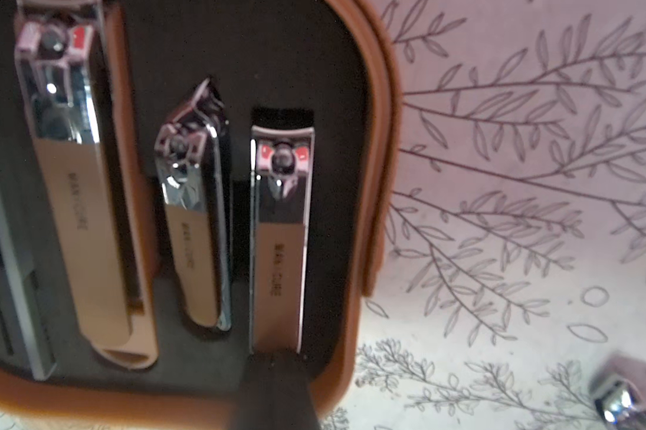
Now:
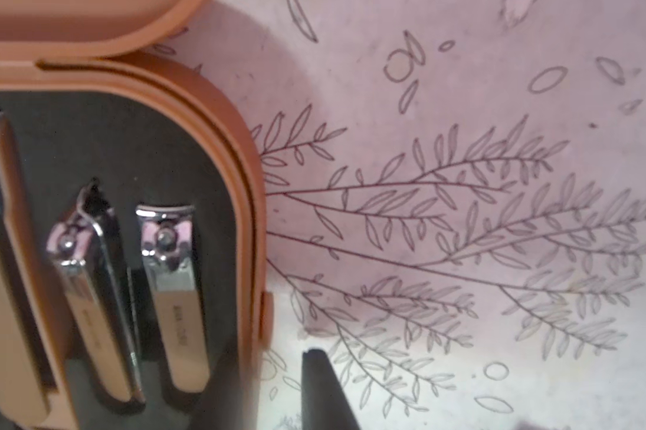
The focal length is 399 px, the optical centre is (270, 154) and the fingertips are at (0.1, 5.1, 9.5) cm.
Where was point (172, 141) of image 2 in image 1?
[305, 33]
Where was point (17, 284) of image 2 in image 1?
[117, 190]
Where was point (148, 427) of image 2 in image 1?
[231, 355]
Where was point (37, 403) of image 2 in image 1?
[121, 324]
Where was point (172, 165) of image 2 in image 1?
[299, 63]
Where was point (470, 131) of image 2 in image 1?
[604, 21]
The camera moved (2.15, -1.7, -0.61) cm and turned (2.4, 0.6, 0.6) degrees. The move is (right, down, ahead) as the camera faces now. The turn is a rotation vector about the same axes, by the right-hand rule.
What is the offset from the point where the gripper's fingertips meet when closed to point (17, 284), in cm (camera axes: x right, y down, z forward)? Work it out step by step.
In image 1: (117, 190)
Lens distortion: small
With the camera's turn undone = (117, 190) rotated by (-2.4, -0.6, -0.6) degrees = (112, 209)
Shift in x = 112 - 17 = 95 px
Pixels from centre = 112 - 270 = -158 px
Depth = (focal length * move right - pixels from centre * move ahead) / shift = (399 * 2.15 - (-158) * (-0.61)) / 95 = (857.85 - 96.38) / 95 = 761.47 / 95 = 8.0 cm
Right of the camera ~ -5.1 cm
Down from the camera ~ 2.4 cm
From the fingertips = (right, down, depth) - fingertips = (-5.1, 2.4, 8.0) - (0.1, 5.1, 9.5) = (-5.2, -2.7, -1.5) cm
Between the fingers? no
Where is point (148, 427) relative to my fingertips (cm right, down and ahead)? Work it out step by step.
In image 1: (231, 355)
Lens distortion: small
With the camera's turn undone = (231, 355) rotated by (-2.4, -0.6, -0.6) degrees = (228, 377)
Shift in x = 228 - 148 = 80 px
Pixels from centre = 228 - 270 = -42 px
Depth = (focal length * move right - pixels from centre * move ahead) / shift = (399 * 2.15 - (-42) * (-0.61)) / 80 = (857.85 - 25.62) / 80 = 832.23 / 80 = 10.4 cm
Right of the camera ~ -3.2 cm
Down from the camera ~ 6.7 cm
From the fingertips = (right, down, depth) - fingertips = (-3.2, 6.7, 10.4) - (0.1, 5.1, 9.5) = (-3.3, 1.6, 0.9) cm
Between the fingers? no
